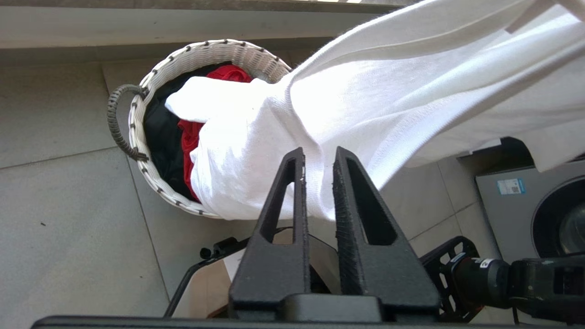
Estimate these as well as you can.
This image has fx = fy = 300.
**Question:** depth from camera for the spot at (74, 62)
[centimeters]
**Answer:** 80.2 centimeters

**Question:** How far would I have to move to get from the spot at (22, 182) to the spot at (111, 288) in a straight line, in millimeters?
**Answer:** 333 millimeters

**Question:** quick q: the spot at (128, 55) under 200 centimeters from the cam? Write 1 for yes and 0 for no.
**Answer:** 1

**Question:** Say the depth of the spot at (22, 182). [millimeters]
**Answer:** 709 millimeters

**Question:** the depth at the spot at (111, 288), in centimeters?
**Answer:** 74.5 centimeters

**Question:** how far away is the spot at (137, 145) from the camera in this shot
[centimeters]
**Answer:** 54.2 centimeters

